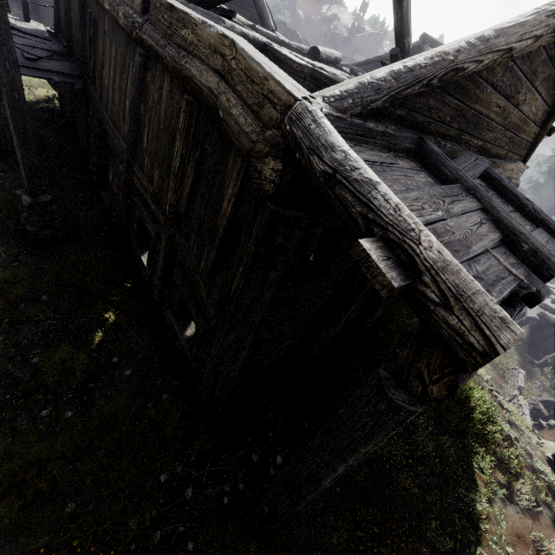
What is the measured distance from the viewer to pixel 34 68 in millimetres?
8109

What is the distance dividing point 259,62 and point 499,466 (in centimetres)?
966

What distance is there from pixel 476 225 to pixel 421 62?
1.79 meters

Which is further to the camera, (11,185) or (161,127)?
(11,185)

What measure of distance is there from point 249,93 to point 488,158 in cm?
560

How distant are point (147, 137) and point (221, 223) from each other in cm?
321

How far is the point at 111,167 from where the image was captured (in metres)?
7.66

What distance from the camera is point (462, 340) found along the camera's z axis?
175cm

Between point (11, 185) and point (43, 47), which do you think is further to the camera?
point (43, 47)

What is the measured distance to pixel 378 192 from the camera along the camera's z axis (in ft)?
6.82

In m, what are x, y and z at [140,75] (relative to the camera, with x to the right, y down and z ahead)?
(-2.56, -3.80, 5.20)

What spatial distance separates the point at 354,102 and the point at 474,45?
1660 mm

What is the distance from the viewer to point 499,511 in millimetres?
5961

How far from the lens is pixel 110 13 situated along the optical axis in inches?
233

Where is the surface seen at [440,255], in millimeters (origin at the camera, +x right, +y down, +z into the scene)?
(1100, -149, 1868)

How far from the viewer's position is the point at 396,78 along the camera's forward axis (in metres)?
2.81

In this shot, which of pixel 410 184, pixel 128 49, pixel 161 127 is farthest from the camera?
pixel 128 49

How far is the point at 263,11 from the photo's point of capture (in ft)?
37.1

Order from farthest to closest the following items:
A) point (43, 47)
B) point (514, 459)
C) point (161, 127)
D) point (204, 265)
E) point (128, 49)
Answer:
point (43, 47)
point (514, 459)
point (128, 49)
point (161, 127)
point (204, 265)

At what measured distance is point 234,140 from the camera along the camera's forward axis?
10.5 feet

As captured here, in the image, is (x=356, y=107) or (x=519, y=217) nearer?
(x=356, y=107)

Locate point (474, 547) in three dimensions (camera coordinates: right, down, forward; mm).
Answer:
(3749, 5133, 5273)

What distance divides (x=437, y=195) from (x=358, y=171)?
4.35 feet
